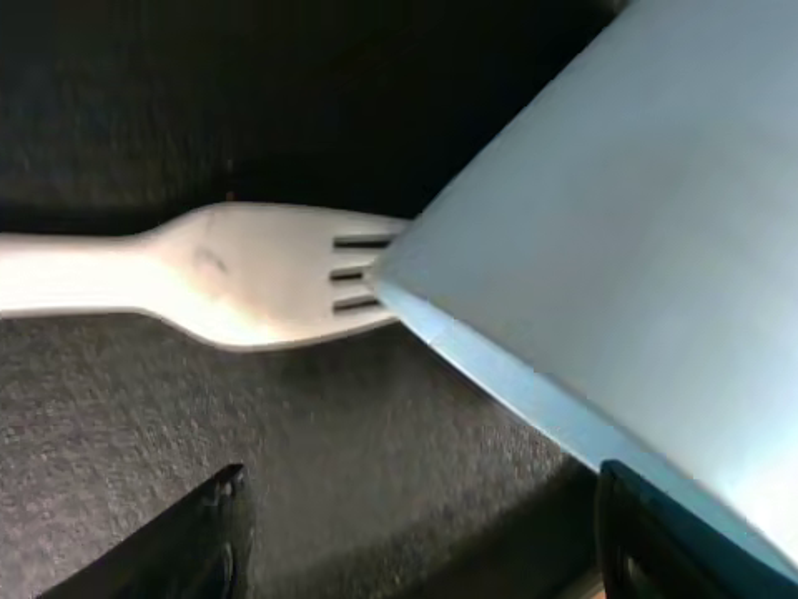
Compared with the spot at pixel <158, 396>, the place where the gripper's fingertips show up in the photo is lower.
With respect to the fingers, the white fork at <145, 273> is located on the left.
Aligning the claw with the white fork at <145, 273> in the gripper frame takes 5.0 cm to the left and 3.4 cm up.
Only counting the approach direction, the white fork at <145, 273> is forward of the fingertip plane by 1.8 cm.
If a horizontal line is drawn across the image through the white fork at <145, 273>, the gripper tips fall below it.
